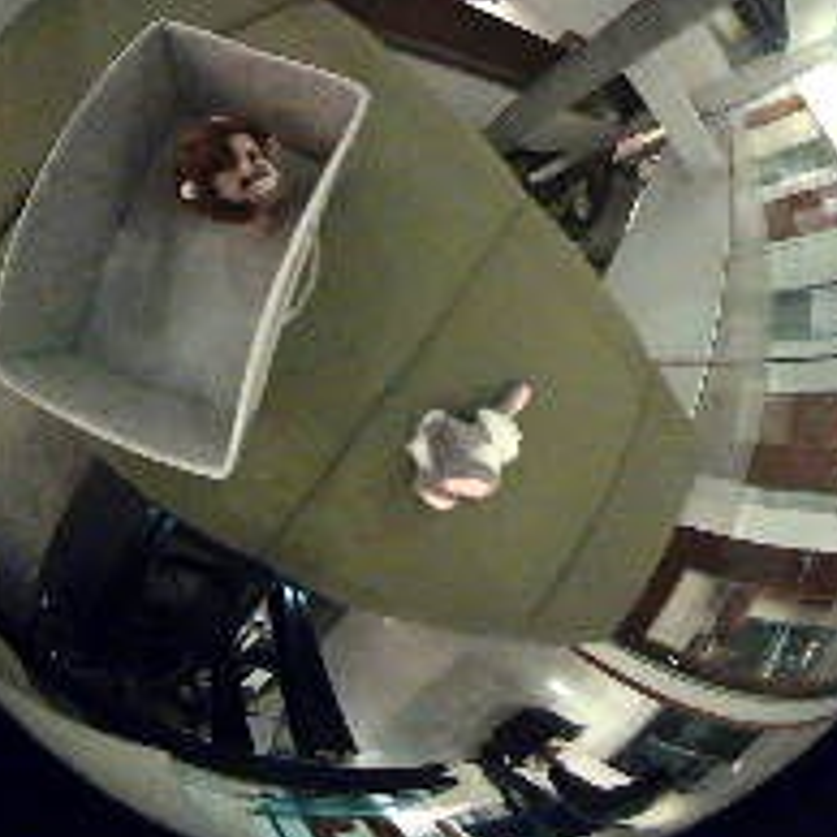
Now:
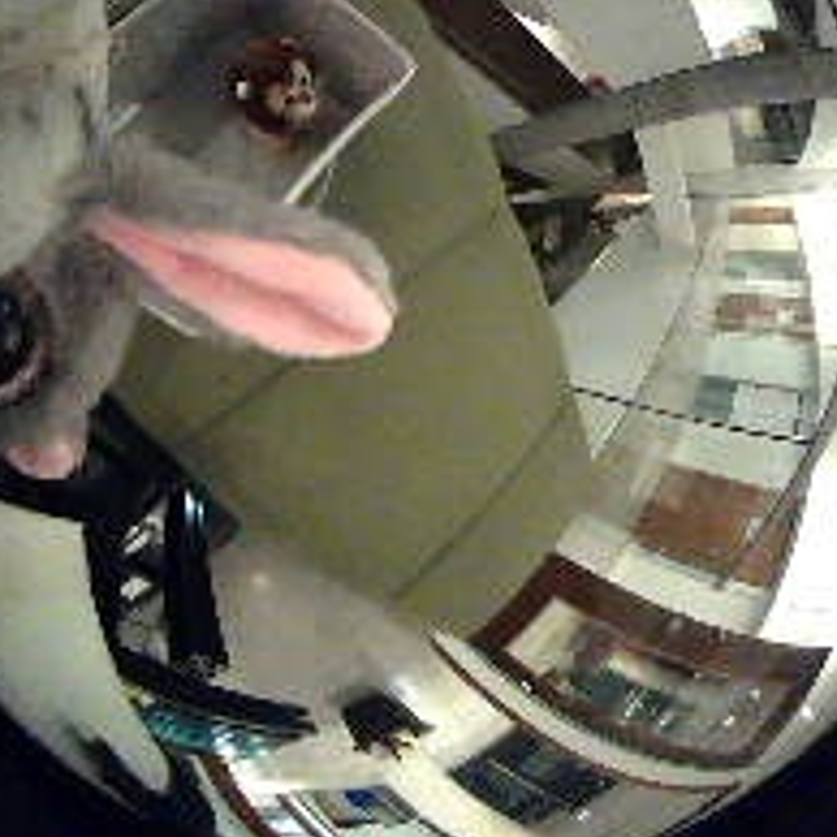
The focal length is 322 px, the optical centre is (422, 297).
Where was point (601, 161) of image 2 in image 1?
[603, 112]
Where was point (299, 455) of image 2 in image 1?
[386, 528]
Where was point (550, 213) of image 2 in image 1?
[572, 181]
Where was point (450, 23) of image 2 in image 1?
[403, 33]
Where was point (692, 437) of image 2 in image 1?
[782, 362]
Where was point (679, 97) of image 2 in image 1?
[654, 22]
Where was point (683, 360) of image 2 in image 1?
[749, 285]
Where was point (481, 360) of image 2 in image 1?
[550, 370]
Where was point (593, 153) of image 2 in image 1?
[592, 107]
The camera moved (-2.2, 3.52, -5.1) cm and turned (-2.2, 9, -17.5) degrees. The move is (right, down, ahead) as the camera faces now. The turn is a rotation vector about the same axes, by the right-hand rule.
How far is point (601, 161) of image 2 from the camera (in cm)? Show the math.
Same point in image 1: (603, 112)
Lens distortion: too large to triangulate
Depth ≈ 511.2 cm
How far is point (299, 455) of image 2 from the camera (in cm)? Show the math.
Same point in image 1: (386, 528)
Lens distortion: too large to triangulate
Depth ≈ 43.7 cm
